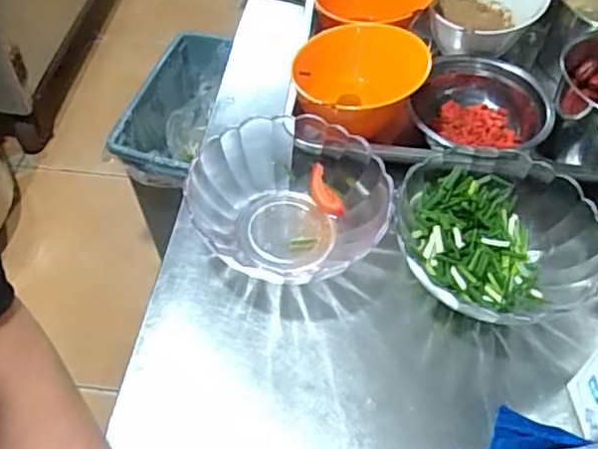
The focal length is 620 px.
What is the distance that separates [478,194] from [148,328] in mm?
357

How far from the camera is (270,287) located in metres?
0.602

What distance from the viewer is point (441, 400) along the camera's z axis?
1.808 ft

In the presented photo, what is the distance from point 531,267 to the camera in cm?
62.8

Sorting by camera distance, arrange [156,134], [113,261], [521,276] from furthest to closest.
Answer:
[113,261]
[156,134]
[521,276]

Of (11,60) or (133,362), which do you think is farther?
(11,60)

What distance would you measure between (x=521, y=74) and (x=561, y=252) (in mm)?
242

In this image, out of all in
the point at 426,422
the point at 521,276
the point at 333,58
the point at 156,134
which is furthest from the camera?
the point at 156,134

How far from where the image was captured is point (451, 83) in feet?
2.511

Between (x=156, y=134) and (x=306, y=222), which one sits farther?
(x=156, y=134)

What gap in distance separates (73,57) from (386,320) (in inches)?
72.24

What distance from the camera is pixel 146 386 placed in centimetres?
53.4

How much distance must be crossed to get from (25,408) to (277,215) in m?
0.338

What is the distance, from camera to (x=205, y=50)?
1408 mm

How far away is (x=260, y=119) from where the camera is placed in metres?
0.656

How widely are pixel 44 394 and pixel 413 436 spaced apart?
29.7cm

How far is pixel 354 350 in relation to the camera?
57.3 cm

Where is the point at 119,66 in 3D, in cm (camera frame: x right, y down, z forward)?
(-69.1, -61.0, 235.8)

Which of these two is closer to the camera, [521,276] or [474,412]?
[474,412]

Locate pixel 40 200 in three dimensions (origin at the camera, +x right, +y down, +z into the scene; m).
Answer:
(-0.711, -0.066, 1.694)

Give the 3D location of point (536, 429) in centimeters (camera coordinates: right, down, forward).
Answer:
(19.8, 17.1, 52.7)

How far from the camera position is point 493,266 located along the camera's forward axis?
623 millimetres

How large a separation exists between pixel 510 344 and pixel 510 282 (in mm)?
62
